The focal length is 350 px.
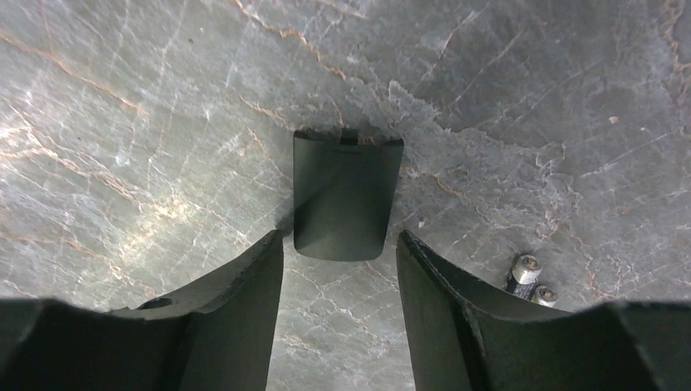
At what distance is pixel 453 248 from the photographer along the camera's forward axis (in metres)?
0.15

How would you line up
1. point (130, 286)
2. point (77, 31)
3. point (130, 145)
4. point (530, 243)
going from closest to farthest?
point (77, 31) → point (130, 145) → point (530, 243) → point (130, 286)

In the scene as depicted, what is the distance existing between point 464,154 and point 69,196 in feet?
0.52

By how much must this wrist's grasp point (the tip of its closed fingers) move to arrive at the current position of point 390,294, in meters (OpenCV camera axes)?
(0.025, 0.032, 0.025)

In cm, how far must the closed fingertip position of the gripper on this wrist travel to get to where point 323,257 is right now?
1.1

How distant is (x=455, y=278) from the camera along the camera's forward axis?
0.09m

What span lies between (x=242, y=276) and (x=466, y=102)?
0.289ft

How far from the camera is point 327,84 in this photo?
0.11 m

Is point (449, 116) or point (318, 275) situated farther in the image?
point (318, 275)

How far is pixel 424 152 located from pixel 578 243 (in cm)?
8.5

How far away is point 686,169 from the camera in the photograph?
12.9 cm

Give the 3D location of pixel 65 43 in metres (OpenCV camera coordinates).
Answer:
(-0.086, -0.047, 0.108)

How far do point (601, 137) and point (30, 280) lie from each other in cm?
26.0

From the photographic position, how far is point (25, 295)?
0.595 feet

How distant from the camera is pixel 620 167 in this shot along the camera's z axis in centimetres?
12.9

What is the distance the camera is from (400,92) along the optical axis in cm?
11.5

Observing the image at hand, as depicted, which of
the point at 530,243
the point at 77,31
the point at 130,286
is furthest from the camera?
the point at 130,286

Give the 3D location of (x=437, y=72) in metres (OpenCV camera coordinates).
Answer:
(0.029, -0.039, 0.110)

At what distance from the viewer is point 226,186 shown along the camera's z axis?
0.14 meters

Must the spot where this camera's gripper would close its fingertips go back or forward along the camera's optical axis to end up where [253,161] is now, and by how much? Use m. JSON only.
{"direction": "back", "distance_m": 0.019}

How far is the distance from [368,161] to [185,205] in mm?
79

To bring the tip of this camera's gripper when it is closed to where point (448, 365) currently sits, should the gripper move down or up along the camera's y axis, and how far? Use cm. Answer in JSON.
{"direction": "down", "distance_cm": 1.8}

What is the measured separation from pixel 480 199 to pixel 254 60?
0.318ft

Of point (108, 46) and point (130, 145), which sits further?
point (130, 145)

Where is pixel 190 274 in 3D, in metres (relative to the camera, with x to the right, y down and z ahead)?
(-0.074, 0.037, 0.169)

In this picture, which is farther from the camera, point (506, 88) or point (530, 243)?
point (530, 243)

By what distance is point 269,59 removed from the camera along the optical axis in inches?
4.30
